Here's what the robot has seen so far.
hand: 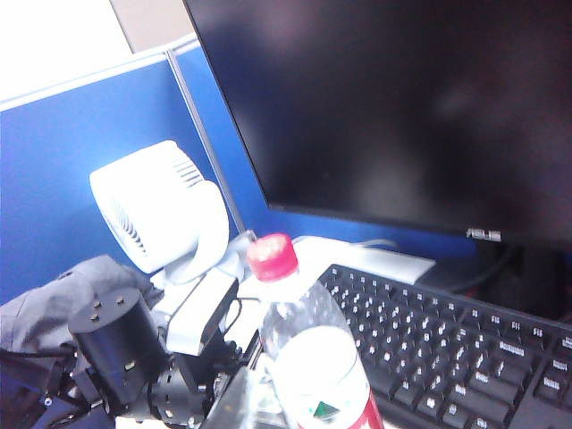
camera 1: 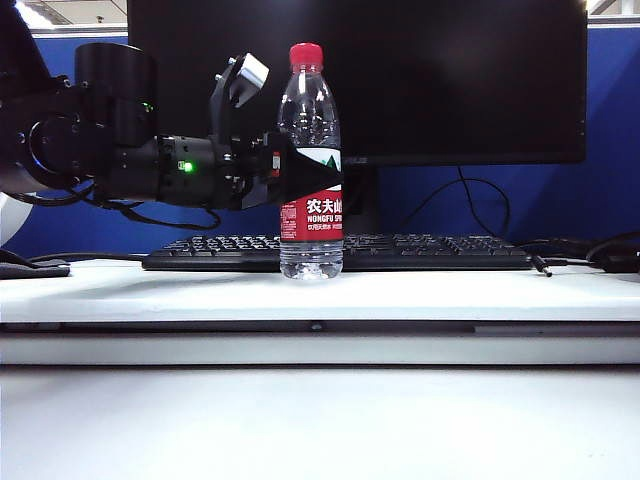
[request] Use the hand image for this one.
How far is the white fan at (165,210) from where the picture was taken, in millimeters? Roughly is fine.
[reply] 661 mm
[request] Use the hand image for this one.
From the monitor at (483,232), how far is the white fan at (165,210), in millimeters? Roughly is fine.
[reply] 480 mm
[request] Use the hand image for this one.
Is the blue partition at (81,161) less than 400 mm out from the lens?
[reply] no
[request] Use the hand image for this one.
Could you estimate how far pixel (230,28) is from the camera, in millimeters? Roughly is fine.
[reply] 446 mm
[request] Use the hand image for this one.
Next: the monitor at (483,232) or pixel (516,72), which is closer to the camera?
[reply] pixel (516,72)
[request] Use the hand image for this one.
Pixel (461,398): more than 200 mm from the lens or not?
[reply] yes
